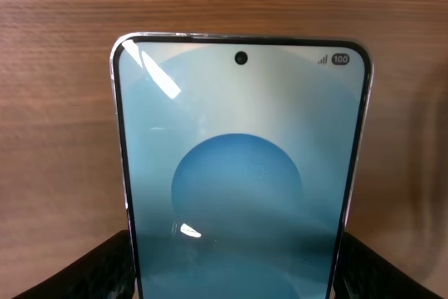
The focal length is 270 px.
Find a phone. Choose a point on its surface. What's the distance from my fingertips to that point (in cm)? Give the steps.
Where the fingertips would meet: at (232, 245), depth: about 9.5 cm
Phone: at (241, 106), depth: about 7.7 cm
Ahead = object depth - fingertip depth = 7.7 - 9.5 = -1.8 cm
Right of the fingertips: about 0.3 cm
Down from the fingertips: about -4.6 cm
Distance = sqrt(ahead^2 + right^2 + down^2) = sqrt((-1.8)^2 + 0.3^2 + (-4.6)^2) = 4.9 cm
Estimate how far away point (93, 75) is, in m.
0.148
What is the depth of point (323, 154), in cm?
8.1
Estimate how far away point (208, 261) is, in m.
0.092
